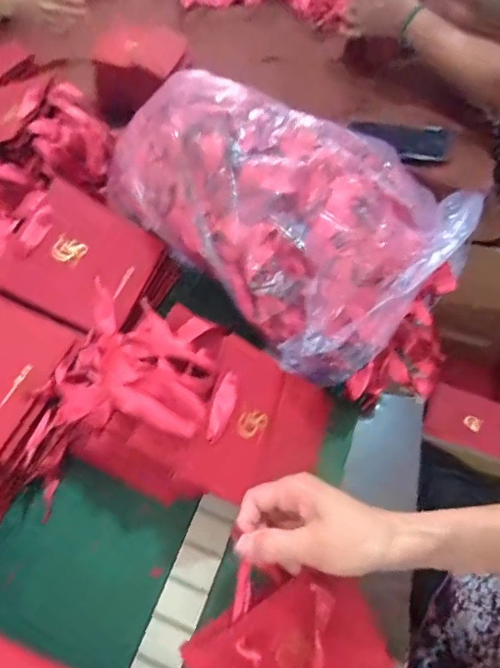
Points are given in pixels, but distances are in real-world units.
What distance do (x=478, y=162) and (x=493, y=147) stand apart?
0.049 m

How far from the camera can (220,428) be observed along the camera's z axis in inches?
15.53

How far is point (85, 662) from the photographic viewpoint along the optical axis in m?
0.381

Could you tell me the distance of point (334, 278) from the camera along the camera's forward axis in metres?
0.454

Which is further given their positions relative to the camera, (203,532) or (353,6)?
(353,6)

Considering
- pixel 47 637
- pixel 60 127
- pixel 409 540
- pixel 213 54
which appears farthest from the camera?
pixel 213 54

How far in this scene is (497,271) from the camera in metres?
0.771

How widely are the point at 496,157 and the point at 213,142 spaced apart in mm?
552

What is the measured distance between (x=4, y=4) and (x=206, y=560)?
1.028 meters

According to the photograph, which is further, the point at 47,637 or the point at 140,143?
the point at 140,143

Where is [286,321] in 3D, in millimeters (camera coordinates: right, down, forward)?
(38, -13, 475)

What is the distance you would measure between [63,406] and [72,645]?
0.662 ft

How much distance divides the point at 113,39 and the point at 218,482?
82.0cm

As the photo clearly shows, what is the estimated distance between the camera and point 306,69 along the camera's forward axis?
0.954 metres

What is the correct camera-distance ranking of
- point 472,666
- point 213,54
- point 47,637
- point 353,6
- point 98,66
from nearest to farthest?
point 47,637 → point 472,666 → point 98,66 → point 353,6 → point 213,54

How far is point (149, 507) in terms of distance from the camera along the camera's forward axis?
0.445 meters

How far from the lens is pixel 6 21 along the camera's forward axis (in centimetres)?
88.7

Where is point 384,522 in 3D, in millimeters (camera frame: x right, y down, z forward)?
(97, 135, 327)

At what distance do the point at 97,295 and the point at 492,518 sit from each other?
1.395ft

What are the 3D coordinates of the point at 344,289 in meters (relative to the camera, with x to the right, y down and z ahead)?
(0.094, -0.044, 0.454)

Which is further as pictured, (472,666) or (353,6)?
(353,6)

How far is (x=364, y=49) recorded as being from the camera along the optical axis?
780 millimetres

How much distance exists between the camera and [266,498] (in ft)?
1.152
